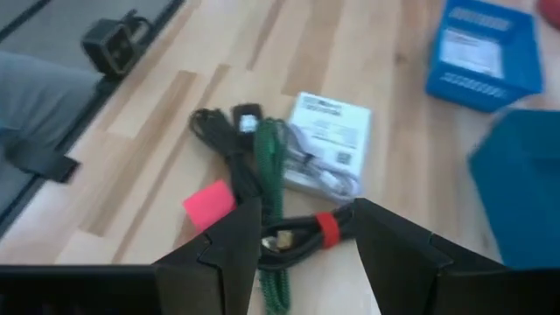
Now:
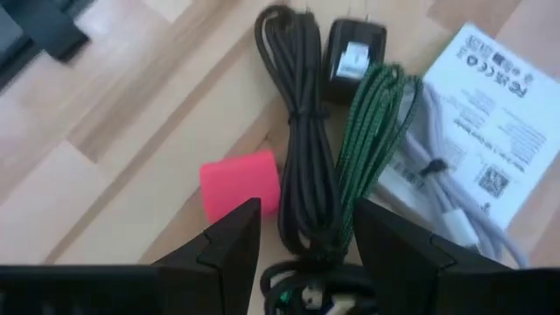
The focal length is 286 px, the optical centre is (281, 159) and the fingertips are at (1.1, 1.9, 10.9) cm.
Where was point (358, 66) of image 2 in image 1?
[251, 125]
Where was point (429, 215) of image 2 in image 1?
[317, 185]
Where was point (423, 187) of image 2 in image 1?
[309, 172]
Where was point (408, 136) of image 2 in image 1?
[289, 148]
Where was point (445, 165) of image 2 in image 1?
[314, 156]
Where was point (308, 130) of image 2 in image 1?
[237, 162]
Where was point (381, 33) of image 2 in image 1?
[258, 107]
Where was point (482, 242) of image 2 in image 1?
[341, 181]
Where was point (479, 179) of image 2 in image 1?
[336, 159]
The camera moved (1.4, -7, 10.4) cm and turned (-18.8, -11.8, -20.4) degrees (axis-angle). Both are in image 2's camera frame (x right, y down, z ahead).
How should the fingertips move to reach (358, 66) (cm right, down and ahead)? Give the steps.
Match in image 1: (251, 125)
Lens distortion: small
With the camera's turn undone = (251, 125) rotated by (18.8, 11.8, 20.4) degrees = (343, 25)
Shift in y = 25 - 66 = -41 px
Pixels from centre = 25 - 159 = -134 px
Depth = (focal length × move down - pixels from centre × move ahead) / shift = (286 × (-7) - (-134) × 10.4) / (-41) = (-2002 - (-1393.6)) / (-41) = -608.4 / (-41) = 14.8 cm
Right of the camera = (x - centre x) × depth / focal length = (358 - 281) × 14.8 / 286 = 4.0 cm
Down from the camera = (y - centre y) × depth / focal length = (66 - 159) × 14.8 / 286 = -4.8 cm
Offset = (right, down, depth) - fingertips = (4.0, -4.8, 14.8) - (1.1, 1.9, 10.9) = (2.9, -6.7, 3.9) cm
Between the fingers? no
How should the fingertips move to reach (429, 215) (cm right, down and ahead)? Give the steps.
Match in image 1: (317, 185)
Lens distortion: small
With the camera's turn undone = (317, 185) rotated by (18.8, 11.8, 20.4) degrees = (385, 113)
Shift in y = 113 - 215 = -102 px
Pixels from centre = 113 - 159 = -46 px
Depth = (focal length × move down - pixels from centre × move ahead) / shift = (286 × (-7) - (-46) × 10.4) / (-102) = (-2002 - (-478.4)) / (-102) = -1523.6 / (-102) = 14.9 cm
Right of the camera = (x - centre x) × depth / focal length = (429 - 281) × 14.9 / 286 = 7.7 cm
Down from the camera = (y - centre y) × depth / focal length = (215 - 159) × 14.9 / 286 = 2.9 cm
Offset = (right, down, depth) - fingertips = (7.7, 2.9, 14.9) - (1.1, 1.9, 10.9) = (6.6, 1.0, 4.0) cm
Between the fingers? no
